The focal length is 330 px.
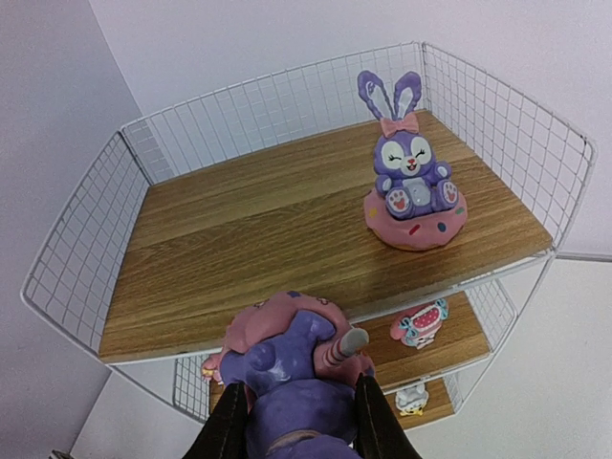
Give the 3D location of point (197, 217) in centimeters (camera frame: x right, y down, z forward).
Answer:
(-8.0, -1.0, 25.0)

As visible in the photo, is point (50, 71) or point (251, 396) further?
point (50, 71)

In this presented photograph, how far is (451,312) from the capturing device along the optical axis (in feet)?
1.013

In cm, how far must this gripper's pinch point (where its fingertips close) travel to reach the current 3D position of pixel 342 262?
10.1

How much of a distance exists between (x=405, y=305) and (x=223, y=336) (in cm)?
9.9

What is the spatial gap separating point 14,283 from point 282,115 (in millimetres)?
609

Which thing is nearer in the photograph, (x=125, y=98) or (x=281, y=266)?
(x=281, y=266)

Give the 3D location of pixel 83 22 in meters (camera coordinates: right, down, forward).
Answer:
(-0.459, -0.442, 0.498)

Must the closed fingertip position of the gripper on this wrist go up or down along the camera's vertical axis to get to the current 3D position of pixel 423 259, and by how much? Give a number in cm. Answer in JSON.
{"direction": "up", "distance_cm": 3.6}

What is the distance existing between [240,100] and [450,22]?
0.411 metres

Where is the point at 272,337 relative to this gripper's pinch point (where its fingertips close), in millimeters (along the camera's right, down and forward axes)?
(-8, -16, 12)

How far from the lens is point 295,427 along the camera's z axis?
0.074 m

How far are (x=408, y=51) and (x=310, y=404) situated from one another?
52.2 centimetres

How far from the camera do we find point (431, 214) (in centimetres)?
16.8

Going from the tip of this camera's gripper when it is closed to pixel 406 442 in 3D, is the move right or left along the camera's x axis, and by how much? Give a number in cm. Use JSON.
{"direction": "right", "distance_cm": 2.5}

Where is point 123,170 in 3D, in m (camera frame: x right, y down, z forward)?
(-0.162, -0.055, 0.271)

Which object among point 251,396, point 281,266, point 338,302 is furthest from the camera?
point 281,266

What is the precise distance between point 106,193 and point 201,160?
550 mm

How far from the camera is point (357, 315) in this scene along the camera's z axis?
0.164 metres

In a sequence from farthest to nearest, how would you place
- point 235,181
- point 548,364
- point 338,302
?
point 548,364 → point 235,181 → point 338,302

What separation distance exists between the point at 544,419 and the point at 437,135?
0.493m

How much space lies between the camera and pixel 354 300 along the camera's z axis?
0.166m

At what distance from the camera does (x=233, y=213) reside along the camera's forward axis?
242mm

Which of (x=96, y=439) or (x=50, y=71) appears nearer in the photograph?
(x=50, y=71)

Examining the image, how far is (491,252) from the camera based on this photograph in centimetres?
16.3

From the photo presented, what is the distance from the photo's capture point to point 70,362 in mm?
550

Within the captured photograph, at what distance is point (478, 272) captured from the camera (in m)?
0.160
